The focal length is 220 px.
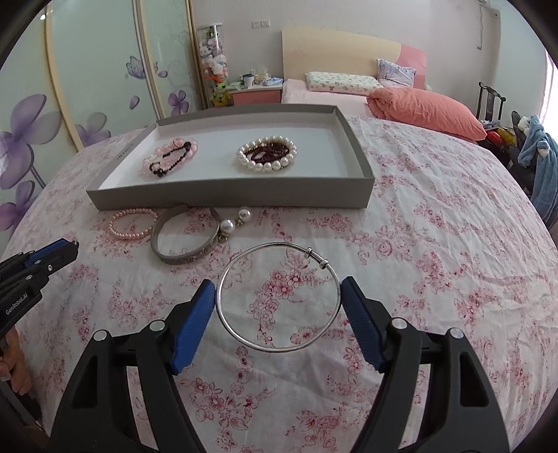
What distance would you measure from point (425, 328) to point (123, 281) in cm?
24.1

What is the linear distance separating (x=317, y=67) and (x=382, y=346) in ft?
7.358

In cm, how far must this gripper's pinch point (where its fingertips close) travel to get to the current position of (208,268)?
6.1

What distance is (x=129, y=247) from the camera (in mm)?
172

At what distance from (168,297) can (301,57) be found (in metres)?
2.203

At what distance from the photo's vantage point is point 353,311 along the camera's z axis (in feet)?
0.309

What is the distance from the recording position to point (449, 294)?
12.4 cm

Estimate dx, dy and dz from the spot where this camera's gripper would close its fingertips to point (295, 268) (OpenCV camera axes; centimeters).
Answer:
(1.1, -0.6, 2.4)

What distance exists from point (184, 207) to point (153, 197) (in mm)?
36

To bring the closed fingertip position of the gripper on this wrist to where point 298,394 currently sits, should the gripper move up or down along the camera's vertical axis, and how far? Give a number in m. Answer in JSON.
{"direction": "down", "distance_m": 0.060}

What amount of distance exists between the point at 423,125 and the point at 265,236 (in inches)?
45.86

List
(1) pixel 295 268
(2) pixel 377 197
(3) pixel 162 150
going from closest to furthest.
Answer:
(1) pixel 295 268
(2) pixel 377 197
(3) pixel 162 150

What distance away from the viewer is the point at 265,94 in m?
1.648

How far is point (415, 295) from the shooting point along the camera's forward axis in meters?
0.129

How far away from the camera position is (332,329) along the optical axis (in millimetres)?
121

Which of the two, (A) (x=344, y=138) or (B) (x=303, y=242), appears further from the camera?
(A) (x=344, y=138)

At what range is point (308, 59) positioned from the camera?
1.576 meters

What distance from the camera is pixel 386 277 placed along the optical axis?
5.59 inches

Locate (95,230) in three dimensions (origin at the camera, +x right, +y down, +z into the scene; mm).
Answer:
(-221, 5, 190)

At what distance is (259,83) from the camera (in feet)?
5.498

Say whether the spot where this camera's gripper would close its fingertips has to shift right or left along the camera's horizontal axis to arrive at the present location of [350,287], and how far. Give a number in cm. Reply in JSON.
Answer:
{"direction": "right", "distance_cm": 3.6}

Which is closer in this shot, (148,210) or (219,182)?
(219,182)

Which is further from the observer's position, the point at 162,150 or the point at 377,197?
the point at 162,150

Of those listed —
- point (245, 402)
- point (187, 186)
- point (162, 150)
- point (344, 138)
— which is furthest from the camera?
point (162, 150)

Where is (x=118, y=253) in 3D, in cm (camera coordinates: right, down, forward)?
(-15.8, 2.7, 16.7)

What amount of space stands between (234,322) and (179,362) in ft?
0.225

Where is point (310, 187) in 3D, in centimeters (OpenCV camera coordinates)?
(2.6, -3.1, 17.2)
